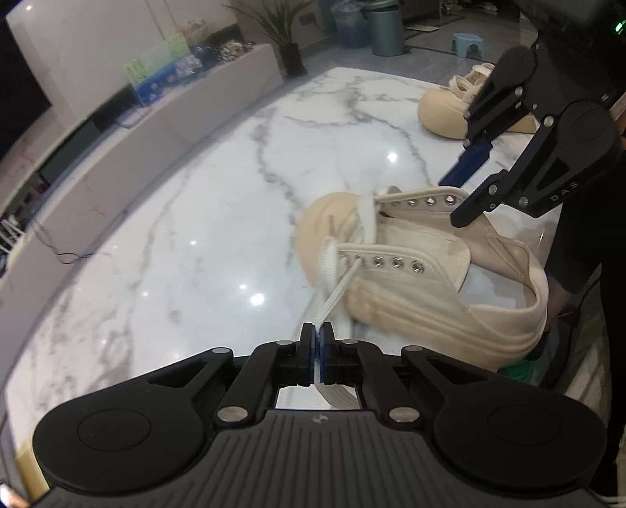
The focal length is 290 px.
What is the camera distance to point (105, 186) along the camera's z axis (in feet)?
3.583

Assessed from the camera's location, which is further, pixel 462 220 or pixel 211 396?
pixel 462 220

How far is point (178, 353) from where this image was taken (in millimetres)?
287

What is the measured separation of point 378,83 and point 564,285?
1.739 feet

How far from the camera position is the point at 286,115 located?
1.695 ft

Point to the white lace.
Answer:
(333, 296)

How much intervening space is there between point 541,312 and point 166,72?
1768mm

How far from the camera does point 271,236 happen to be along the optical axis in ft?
1.142

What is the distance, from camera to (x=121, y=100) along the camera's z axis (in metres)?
1.139

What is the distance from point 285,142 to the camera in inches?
18.09

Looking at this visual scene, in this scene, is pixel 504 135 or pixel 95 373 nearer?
pixel 95 373

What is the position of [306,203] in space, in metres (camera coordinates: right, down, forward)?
(-0.015, -0.072, 0.367)

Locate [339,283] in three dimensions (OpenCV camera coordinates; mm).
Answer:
(16, 18, 221)

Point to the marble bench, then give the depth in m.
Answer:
[219, 219], 0.389 m

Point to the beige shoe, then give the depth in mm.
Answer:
[423, 281], 188 mm

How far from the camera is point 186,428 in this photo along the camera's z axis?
0.049 metres

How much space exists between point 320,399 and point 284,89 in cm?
175.0

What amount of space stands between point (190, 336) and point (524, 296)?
0.334m

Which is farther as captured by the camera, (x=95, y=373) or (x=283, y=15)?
(x=283, y=15)

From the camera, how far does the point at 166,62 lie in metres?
1.153
